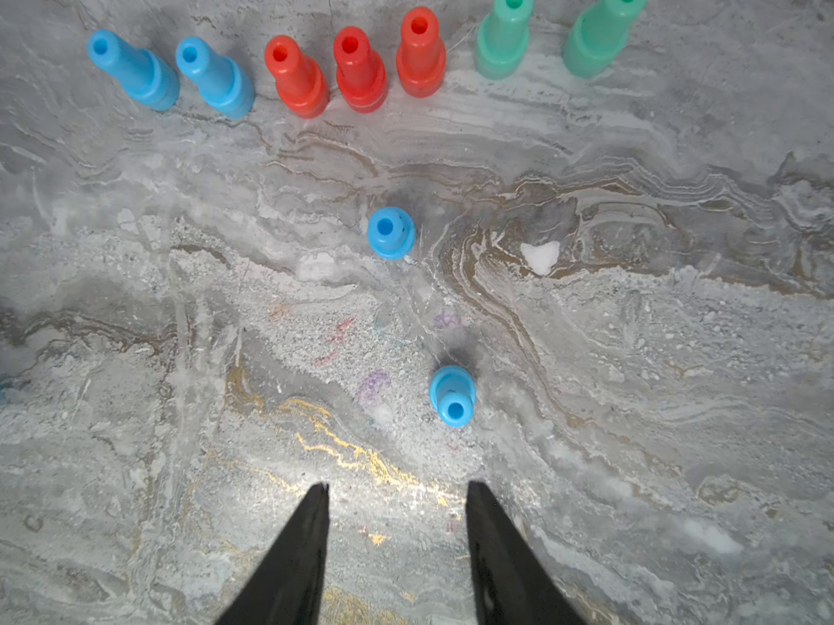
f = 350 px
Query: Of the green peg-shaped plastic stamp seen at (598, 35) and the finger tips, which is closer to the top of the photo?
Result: The green peg-shaped plastic stamp seen at (598, 35).
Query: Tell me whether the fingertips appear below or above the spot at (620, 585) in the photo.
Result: Above.
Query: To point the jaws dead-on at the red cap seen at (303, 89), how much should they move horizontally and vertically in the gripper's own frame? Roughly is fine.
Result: Left: 5 cm, then up: 10 cm.
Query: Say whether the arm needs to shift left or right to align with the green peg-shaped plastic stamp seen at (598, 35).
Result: Right.
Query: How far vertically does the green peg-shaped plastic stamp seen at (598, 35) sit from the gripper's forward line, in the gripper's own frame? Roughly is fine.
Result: Up: 12 cm.
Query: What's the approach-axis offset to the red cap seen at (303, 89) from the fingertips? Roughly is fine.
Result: 15 cm.
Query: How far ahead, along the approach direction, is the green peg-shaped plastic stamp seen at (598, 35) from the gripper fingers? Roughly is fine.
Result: 14 cm.
